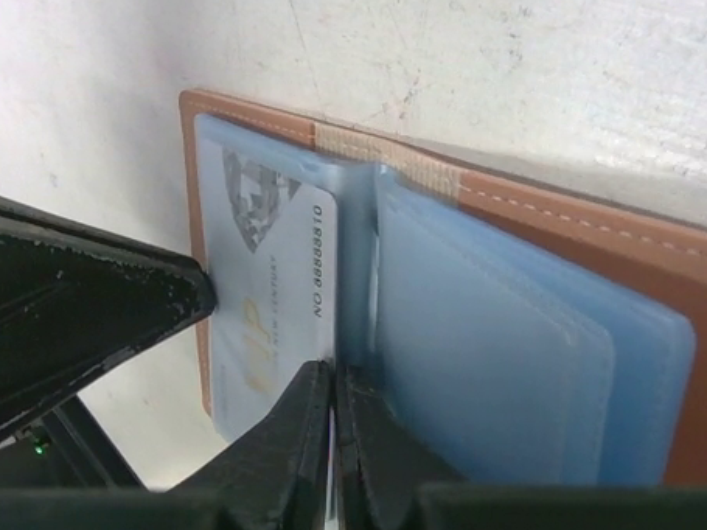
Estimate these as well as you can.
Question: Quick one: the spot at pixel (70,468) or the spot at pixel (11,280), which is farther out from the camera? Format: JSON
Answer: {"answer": "spot at pixel (70,468)"}

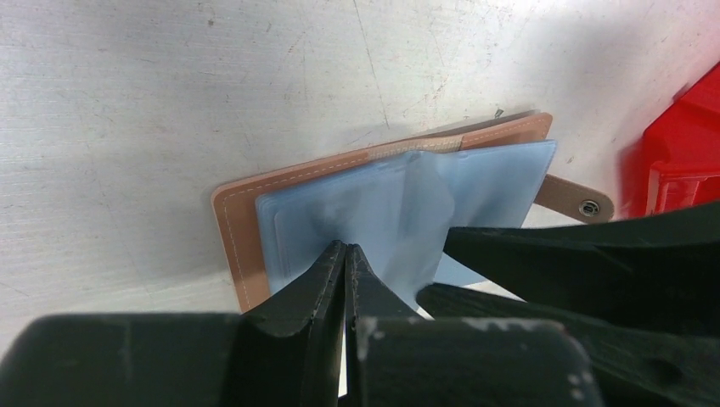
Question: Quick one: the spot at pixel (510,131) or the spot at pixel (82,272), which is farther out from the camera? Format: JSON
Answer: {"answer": "spot at pixel (510,131)"}

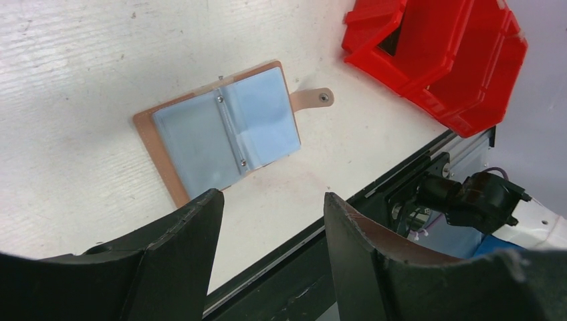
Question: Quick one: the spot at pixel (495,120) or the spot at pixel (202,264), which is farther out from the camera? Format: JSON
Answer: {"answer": "spot at pixel (495,120)"}

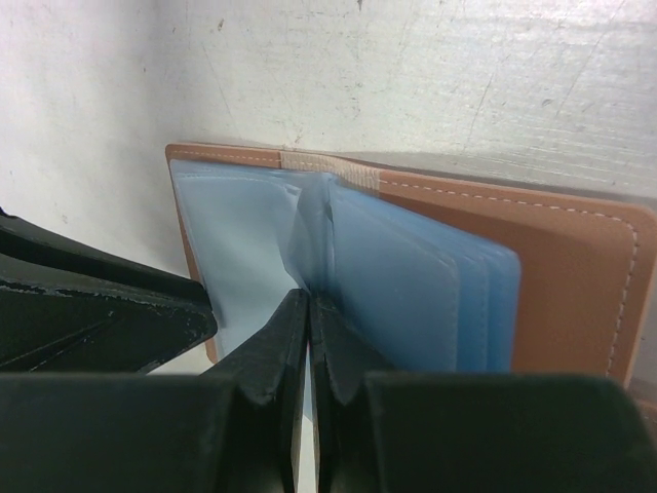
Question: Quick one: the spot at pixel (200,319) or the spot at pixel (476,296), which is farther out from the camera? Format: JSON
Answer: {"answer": "spot at pixel (200,319)"}

